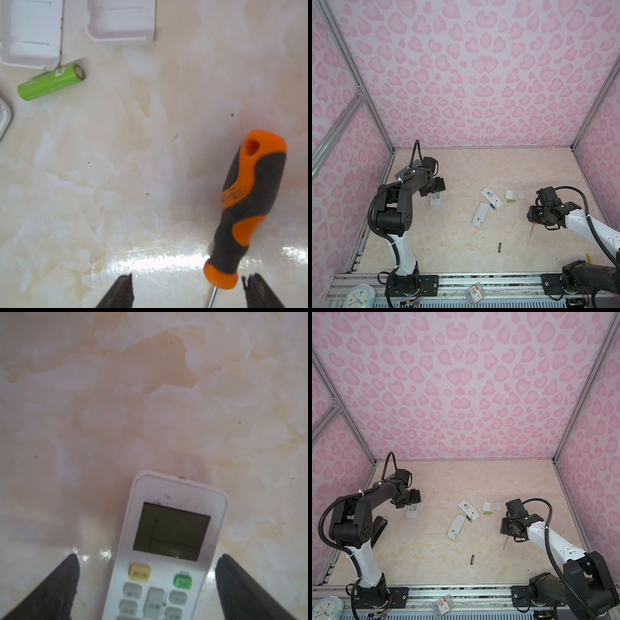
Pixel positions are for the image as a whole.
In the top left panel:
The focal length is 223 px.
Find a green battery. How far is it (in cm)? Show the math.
Location: (51, 82)
Endpoints: (18, 93), (83, 69)
Span in the image = sqrt((83 - 18)**2 + (93 - 69)**2) = 69 px
Real span ~ 4.5 cm
Depth = focal length * real span / span in the image = 223 * 4.5 / 69 = 14.5 cm
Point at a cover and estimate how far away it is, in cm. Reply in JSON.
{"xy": [30, 13], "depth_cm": 13.8}
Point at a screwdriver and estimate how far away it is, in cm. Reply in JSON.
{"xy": [250, 195], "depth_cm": 9.7}
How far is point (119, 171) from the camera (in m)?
0.142
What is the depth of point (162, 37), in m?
0.128
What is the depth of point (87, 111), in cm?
14.3
